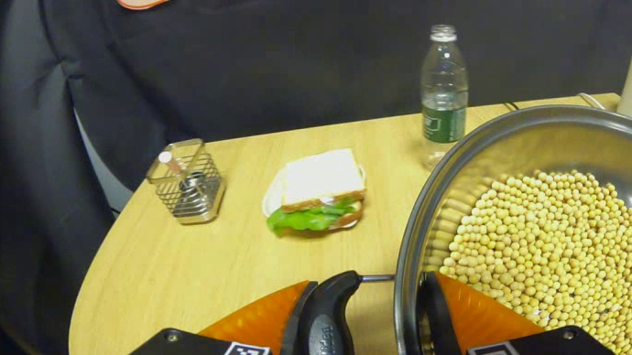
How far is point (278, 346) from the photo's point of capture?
0.264 feet

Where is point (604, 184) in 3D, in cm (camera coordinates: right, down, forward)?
(22.5, 1.6, 14.7)

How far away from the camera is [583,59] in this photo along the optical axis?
14.05 inches

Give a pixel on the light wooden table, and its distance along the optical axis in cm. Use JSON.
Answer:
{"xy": [193, 268], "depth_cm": 32.7}

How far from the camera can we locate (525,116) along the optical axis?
0.148 metres

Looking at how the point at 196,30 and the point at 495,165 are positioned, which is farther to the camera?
the point at 196,30

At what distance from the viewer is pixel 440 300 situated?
0.334 ft

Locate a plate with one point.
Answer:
(273, 190)

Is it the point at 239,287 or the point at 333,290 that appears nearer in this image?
the point at 333,290

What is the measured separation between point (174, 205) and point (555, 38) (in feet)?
2.474

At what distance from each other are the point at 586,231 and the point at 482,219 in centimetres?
8.4

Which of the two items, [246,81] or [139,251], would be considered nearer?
[139,251]

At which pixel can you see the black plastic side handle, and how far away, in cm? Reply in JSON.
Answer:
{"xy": [331, 346], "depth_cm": 8.8}

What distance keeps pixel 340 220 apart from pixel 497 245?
0.189m

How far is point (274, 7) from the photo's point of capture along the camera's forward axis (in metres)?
0.447

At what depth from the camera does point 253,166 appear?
18.78 inches

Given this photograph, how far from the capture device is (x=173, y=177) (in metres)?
0.366

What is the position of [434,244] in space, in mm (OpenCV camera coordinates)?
(67, 46, 156)

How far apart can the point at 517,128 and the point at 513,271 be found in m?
0.102

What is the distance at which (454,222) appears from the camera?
166 mm
